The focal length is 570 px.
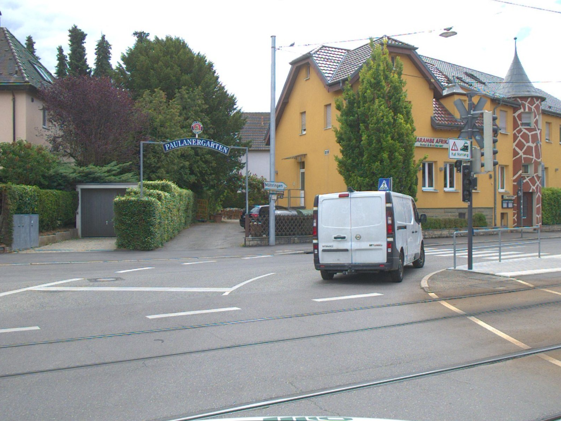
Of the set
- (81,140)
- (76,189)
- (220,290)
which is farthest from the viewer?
(81,140)

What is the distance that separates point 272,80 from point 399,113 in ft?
23.7

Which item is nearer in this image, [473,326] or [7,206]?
[473,326]

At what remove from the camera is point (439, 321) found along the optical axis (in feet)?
25.8

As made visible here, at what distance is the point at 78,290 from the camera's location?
11.7m

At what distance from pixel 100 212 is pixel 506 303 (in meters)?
21.0

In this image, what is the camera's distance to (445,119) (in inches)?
1258

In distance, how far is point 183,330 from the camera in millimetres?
7497

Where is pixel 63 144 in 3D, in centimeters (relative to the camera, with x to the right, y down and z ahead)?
(-1109, -324, 2891)

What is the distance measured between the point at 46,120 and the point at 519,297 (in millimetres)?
29977

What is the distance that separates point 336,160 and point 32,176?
14.2 meters

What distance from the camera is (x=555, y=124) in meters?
43.6

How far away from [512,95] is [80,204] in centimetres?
2667

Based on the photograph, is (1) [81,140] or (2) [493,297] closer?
(2) [493,297]

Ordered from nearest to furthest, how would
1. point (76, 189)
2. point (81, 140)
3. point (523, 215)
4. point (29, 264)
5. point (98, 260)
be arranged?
point (29, 264) < point (98, 260) < point (76, 189) < point (81, 140) < point (523, 215)

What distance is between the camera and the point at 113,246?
22.5m

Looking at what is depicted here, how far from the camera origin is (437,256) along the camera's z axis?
65.0 ft

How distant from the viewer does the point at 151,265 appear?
56.5ft

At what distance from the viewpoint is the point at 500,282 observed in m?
12.0

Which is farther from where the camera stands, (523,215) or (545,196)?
(545,196)

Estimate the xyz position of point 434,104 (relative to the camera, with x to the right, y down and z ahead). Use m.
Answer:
(9.04, -5.93, 33.20)

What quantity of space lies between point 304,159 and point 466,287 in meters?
23.3

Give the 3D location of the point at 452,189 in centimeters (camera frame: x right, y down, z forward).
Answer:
(1003, -114, 3301)
